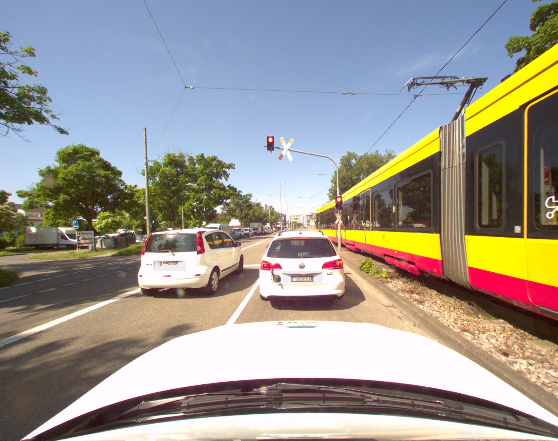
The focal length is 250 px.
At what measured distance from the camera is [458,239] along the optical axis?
161 inches

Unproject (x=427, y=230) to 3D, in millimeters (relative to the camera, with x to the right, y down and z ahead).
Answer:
(3187, 203, 5139)

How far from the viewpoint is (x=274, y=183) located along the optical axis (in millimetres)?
49367

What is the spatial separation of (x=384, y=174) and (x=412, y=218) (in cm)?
221

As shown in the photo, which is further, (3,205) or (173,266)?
(3,205)

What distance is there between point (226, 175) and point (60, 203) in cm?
1840

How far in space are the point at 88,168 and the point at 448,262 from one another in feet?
87.8

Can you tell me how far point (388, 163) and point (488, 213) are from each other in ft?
14.0

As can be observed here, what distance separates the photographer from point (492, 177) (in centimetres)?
407

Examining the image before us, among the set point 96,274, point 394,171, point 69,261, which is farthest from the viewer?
point 69,261

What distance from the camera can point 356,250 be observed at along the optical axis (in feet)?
43.5

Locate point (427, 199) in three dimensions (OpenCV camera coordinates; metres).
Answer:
(3.24, -0.44, 5.22)

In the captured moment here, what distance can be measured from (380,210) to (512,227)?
5.12m

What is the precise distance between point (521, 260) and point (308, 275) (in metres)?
3.05

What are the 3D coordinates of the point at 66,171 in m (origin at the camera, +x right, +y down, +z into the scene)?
(-16.89, -3.82, 21.25)

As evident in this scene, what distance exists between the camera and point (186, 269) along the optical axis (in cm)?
552

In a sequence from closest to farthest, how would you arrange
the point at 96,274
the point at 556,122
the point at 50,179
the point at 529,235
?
the point at 556,122
the point at 529,235
the point at 96,274
the point at 50,179

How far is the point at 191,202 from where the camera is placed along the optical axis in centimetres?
3255

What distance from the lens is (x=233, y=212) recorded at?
47923 millimetres

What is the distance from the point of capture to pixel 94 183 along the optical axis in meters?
22.6

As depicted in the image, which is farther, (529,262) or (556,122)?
(529,262)

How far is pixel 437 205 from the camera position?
4865 mm
